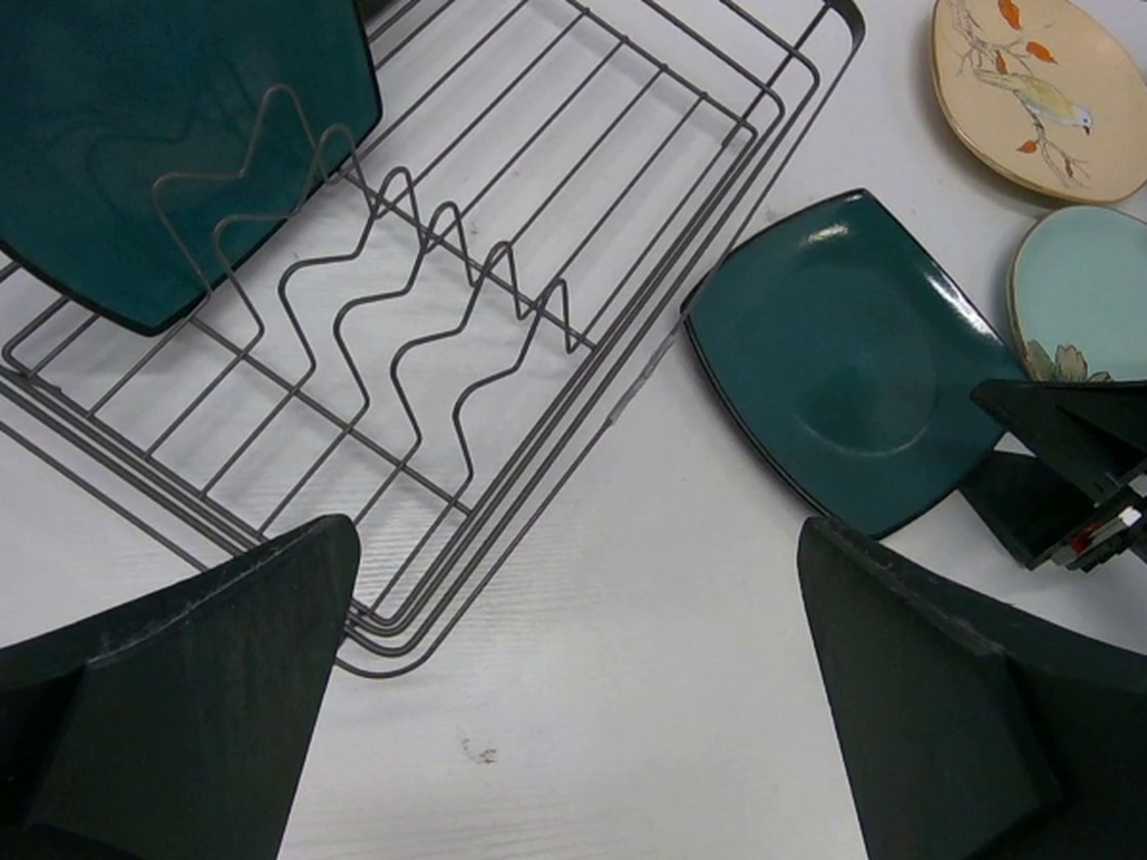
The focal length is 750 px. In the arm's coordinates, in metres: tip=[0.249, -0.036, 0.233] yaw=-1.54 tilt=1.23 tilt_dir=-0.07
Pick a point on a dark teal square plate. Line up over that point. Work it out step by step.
Dark teal square plate: pixel (138, 77)
Going straight down, the gripper lands at: (470, 629)
Gap right in the image ~ -0.140 m
Gap up in the image ~ 0.175 m
Image right, in the arm's axes = (cos(yaw), sin(yaw)) = (cos(-1.54), sin(-1.54)) = (0.031, -1.000)
Image up, in the arm's axes = (-sin(yaw), cos(yaw)) = (1.000, 0.031)
Move = gap right * image right + gap up * image up = -0.140 * (0.031, -1.000) + 0.175 * (1.000, 0.031) = (0.171, 0.145) m
Target = tip + move = (0.249, -0.036) + (0.171, 0.145) = (0.420, 0.109) m
Distance to move = sqrt(0.171**2 + 0.145**2) = 0.224 m
Lined up before moving (within 0.02 m)? 0.224 >= 0.02, so no
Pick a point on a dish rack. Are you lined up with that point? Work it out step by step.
Dish rack: pixel (414, 364)
Going straight down, the gripper lands at: (470, 629)
Gap right in the image ~ -0.037 m
Gap up in the image ~ 0.131 m
Image right, in the arm's axes = (cos(yaw), sin(yaw)) = (cos(-1.54), sin(-1.54)) = (0.031, -1.000)
Image up, in the arm's axes = (-sin(yaw), cos(yaw)) = (1.000, 0.031)
Move = gap right * image right + gap up * image up = -0.037 * (0.031, -1.000) + 0.131 * (1.000, 0.031) = (0.130, 0.041) m
Target = tip + move = (0.249, -0.036) + (0.130, 0.041) = (0.379, 0.005) m
Distance to move = sqrt(0.130**2 + 0.041**2) = 0.136 m
Lined up (within 0.02 m)? 0.136 >= 0.02, so no
